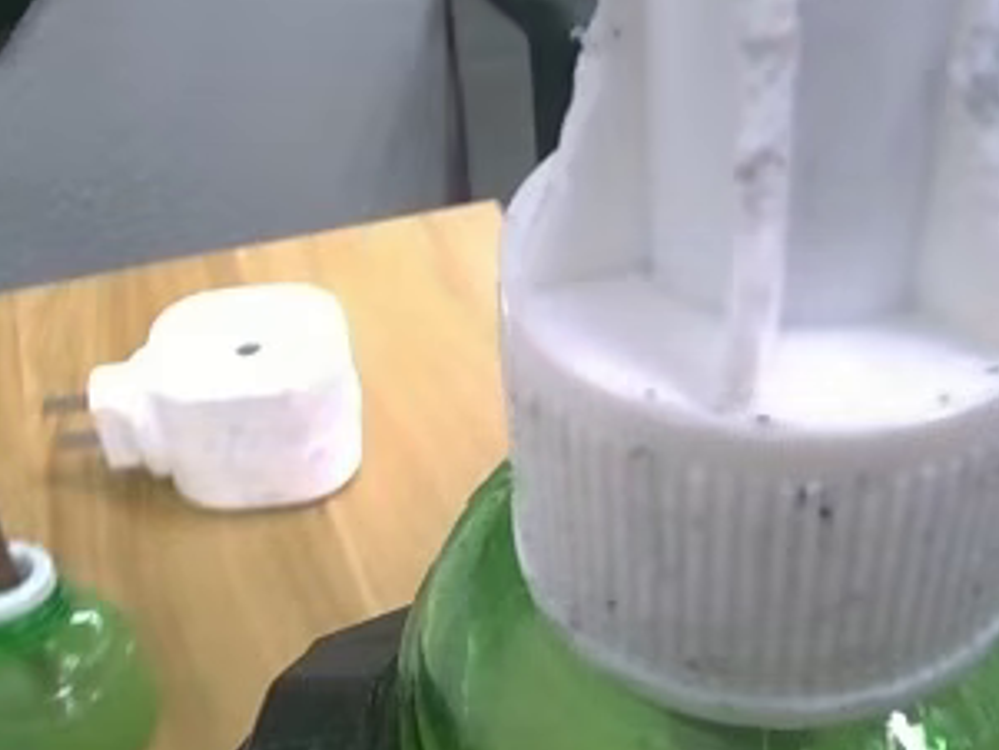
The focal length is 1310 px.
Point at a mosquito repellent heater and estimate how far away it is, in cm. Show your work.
Pixel: (230, 403)
Opposite edges: (87, 396), (360, 396)
Size in pixels = 360 - 87 = 273 px
True size ≈ 7.6 cm
Depth = focal length · true size / size in pixels = 1310 · 7.6 / 273 = 36.5 cm
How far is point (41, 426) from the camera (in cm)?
41.6
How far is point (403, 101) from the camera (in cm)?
84.3
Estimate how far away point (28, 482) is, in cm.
39.3
